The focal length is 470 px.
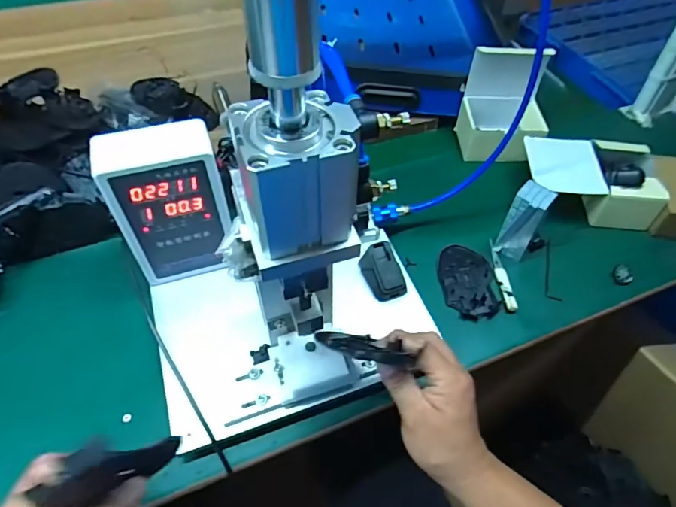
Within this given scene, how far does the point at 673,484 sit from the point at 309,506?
0.733 meters

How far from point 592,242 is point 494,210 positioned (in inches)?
5.84

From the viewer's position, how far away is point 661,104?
2.775 feet

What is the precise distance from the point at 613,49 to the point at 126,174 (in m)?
1.167

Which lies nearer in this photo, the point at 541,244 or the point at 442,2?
the point at 541,244

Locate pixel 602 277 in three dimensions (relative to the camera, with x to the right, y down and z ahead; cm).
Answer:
(36.7, 3.4, 62.6)

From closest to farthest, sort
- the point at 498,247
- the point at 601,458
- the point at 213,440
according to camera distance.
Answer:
1. the point at 213,440
2. the point at 498,247
3. the point at 601,458

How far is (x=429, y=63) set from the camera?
920 mm

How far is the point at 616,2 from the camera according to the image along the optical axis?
124.1 cm

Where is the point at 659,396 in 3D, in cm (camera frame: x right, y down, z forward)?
(61.5, 27.4, 85.4)

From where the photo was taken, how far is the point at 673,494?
0.864 m

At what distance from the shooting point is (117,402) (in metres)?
0.521

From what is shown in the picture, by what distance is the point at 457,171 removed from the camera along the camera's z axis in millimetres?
756

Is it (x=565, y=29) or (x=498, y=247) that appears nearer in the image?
(x=498, y=247)

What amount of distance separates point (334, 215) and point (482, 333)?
0.346 m

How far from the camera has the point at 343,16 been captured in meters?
1.007

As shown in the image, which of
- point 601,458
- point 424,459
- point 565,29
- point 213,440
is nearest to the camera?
point 424,459

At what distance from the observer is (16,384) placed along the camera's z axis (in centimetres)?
53.7

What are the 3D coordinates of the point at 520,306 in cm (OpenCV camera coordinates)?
(23.5, 6.8, 58.8)

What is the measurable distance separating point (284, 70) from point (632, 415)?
103.9 centimetres

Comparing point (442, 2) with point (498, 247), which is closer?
point (498, 247)

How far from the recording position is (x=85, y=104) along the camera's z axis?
783 millimetres

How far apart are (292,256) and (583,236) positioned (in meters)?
0.520
